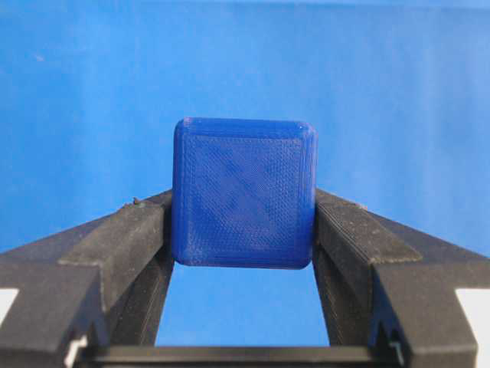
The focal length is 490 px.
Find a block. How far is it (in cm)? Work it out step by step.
Pixel: (243, 188)
Edges: (241, 266), (246, 119)
Size in the image = sqrt((246 - 241)^2 + (266 - 119)^2) = 147 px
Physical size: about 3.9 cm
Distance from the camera = focal length * physical size / size in the image = 490 * 3.9 / 147 = 13.0 cm
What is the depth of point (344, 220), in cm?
12.1
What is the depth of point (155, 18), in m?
0.33
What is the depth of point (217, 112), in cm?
33.6
